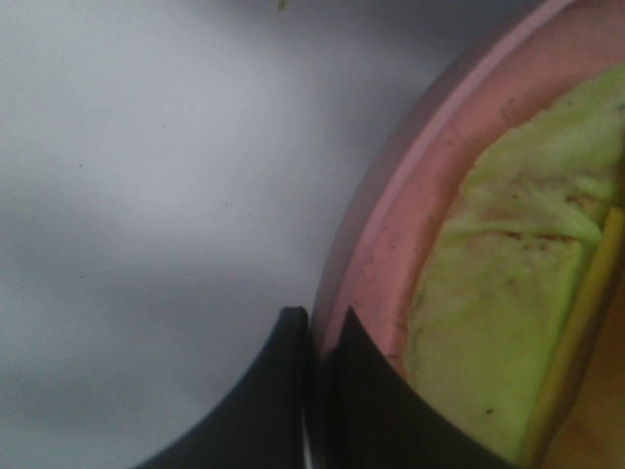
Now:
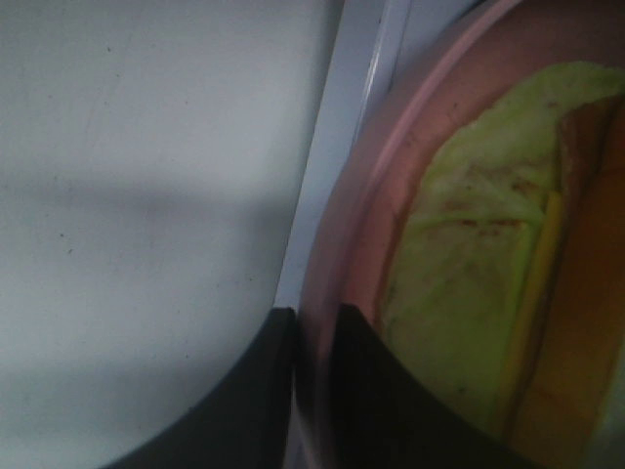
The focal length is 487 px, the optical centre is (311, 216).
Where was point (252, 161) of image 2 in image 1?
hidden
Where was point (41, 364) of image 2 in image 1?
hidden
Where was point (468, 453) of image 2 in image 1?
on the gripper
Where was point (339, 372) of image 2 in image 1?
on the gripper
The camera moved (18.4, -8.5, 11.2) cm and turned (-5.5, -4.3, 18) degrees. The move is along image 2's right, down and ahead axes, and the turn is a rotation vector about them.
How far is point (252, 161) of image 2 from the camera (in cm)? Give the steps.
Same point in image 1: hidden, so can't triangulate
Estimated depth ≈ 18.9 cm
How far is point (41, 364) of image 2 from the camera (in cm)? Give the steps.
Same point in image 1: hidden, so can't triangulate
Estimated depth ≈ 17.2 cm
